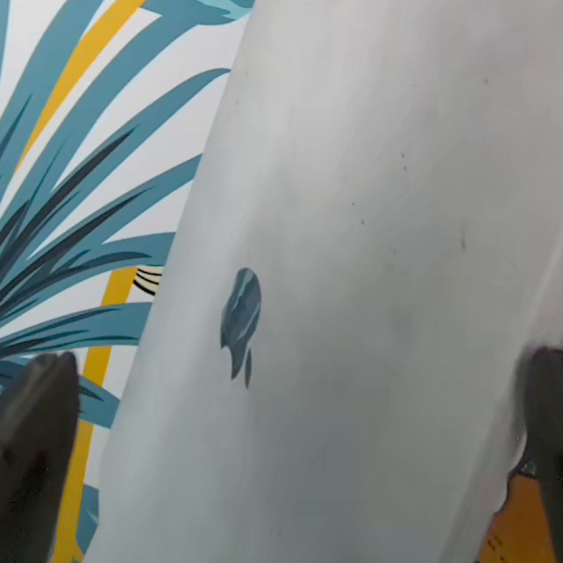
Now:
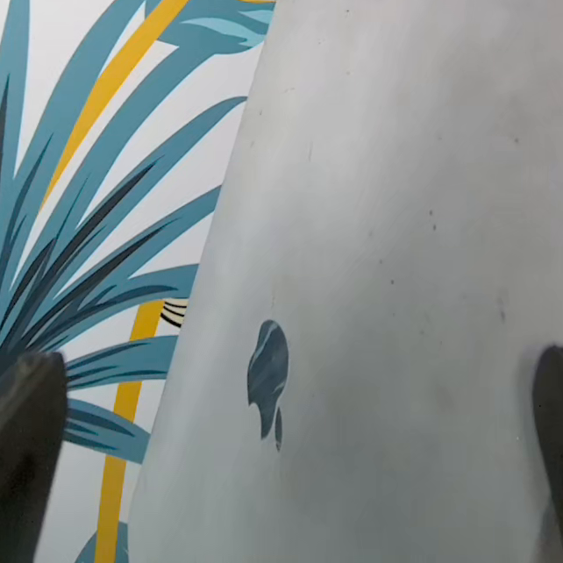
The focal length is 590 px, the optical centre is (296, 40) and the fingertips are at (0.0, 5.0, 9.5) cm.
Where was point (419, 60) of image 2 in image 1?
[402, 14]
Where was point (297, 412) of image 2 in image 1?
[267, 350]
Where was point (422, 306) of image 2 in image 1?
[389, 242]
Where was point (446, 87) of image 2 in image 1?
[425, 36]
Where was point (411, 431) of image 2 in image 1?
[375, 361]
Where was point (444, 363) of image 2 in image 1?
[407, 293]
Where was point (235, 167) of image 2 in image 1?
[217, 130]
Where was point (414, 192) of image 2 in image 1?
[392, 139]
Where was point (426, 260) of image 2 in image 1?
[396, 199]
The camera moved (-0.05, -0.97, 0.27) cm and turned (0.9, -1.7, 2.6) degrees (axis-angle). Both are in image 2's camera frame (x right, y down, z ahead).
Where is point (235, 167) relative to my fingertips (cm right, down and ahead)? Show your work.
In image 1: (217, 130)
Lens distortion: small, but non-square pixels can throw off triangulation
Depth ≈ 27.9 cm
Right of the camera ≈ -2.9 cm
Down from the camera ≈ 5.6 cm
From the fingertips = (right, down, depth) - fingertips = (-2.9, 5.6, 27.9) - (0.0, 5.0, 9.5) = (-2.9, 0.6, 18.4) cm
Between the fingers? no
